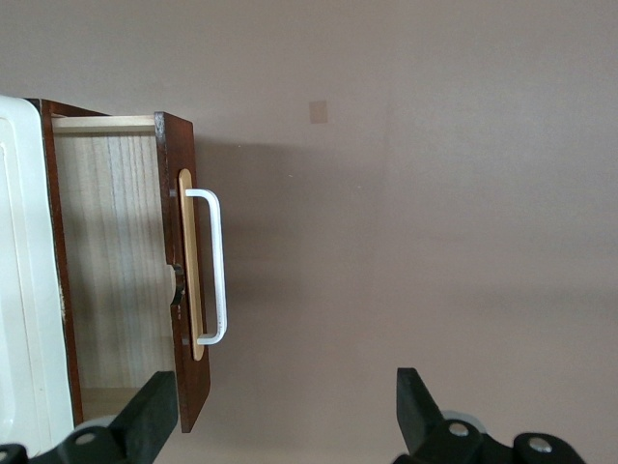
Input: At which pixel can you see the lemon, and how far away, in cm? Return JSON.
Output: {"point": null, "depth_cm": null}
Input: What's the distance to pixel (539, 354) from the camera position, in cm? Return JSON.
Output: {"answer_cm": 55.7}
